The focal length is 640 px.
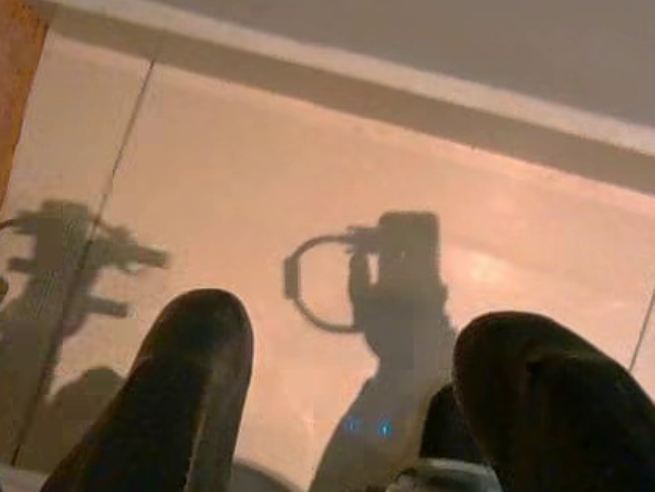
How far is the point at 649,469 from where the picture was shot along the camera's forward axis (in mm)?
62

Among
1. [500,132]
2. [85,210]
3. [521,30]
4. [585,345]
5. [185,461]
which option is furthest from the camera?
[85,210]

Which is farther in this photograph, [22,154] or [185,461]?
[22,154]

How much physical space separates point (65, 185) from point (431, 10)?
466mm

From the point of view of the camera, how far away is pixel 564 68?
0.483 m

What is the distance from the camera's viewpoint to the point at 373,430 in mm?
629

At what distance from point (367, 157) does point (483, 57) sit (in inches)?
7.47

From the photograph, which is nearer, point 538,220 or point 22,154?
point 538,220

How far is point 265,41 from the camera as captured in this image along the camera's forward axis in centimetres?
58.9

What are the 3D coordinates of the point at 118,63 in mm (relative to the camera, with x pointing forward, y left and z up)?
(731, 242, 209)

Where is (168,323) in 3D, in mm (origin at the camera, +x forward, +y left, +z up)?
(89, 23, -11)

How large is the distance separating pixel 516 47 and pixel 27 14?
549 millimetres

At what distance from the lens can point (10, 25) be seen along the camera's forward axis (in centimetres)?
69.9

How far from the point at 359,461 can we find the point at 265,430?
103 mm

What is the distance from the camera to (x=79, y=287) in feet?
2.304

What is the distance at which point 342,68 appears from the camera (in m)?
0.577

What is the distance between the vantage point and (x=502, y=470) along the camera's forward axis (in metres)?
0.088

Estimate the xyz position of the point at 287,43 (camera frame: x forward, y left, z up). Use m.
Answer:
(0.584, 0.038, 0.183)

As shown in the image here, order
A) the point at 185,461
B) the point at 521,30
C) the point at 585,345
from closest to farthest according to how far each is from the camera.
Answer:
the point at 185,461, the point at 585,345, the point at 521,30

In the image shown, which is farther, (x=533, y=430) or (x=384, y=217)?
(x=384, y=217)

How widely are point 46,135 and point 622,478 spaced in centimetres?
77.9

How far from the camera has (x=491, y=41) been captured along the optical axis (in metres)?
0.482

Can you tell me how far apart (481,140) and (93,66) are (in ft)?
1.471
